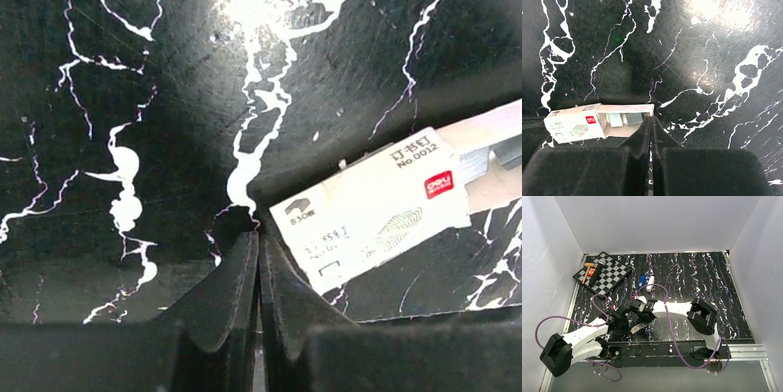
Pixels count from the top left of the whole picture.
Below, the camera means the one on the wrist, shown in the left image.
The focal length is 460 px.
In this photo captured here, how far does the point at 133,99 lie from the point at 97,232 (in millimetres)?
43

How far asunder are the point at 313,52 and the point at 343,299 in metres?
0.107

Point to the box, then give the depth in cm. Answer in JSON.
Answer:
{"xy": [377, 215], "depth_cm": 13.2}

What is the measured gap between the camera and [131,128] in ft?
0.375

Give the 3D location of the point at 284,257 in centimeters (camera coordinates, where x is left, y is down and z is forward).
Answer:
(-0.6, 1.6, 11.8)

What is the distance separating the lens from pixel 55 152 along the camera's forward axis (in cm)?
11.3

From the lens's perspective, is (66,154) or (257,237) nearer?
(66,154)

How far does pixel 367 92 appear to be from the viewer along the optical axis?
12.6 cm

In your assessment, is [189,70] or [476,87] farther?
[476,87]

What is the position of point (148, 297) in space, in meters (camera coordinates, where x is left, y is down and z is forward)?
(0.038, 0.034, 0.155)

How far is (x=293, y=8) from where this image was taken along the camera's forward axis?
0.106 m

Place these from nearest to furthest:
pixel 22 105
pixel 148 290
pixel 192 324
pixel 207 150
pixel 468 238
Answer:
1. pixel 192 324
2. pixel 22 105
3. pixel 207 150
4. pixel 148 290
5. pixel 468 238

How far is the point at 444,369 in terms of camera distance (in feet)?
0.104

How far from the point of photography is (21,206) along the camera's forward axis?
12.0 cm

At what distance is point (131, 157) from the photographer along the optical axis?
0.119 m

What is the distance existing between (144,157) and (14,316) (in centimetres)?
7.1

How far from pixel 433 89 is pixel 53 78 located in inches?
3.95

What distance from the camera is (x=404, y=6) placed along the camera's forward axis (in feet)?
0.370
